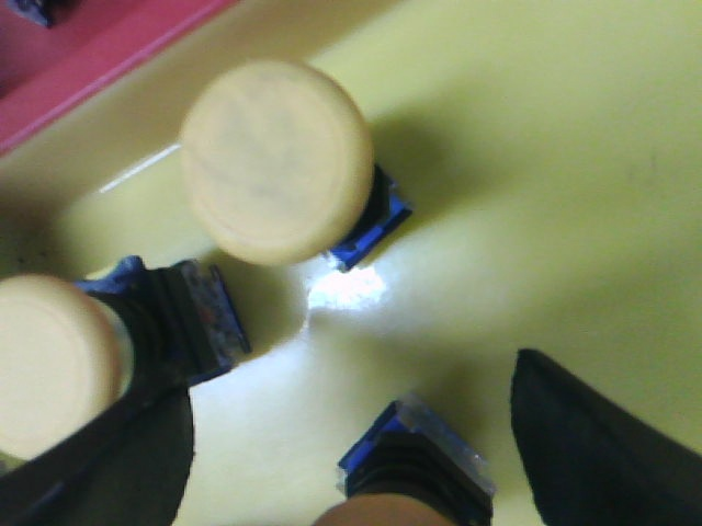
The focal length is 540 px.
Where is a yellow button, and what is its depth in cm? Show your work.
Location: (279, 147)
Edge pixels: (276, 61), (276, 263)
Apparent span = 263 - 61 = 202 px
Actual span ~ 3.8 cm
Depth = focal length * actual span / apparent span = 540 * 3.8 / 202 = 10.2 cm
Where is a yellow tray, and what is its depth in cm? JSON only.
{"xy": [534, 125], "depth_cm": 16.6}
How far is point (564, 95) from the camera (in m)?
0.164
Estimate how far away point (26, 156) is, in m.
0.170
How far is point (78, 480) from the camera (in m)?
0.072
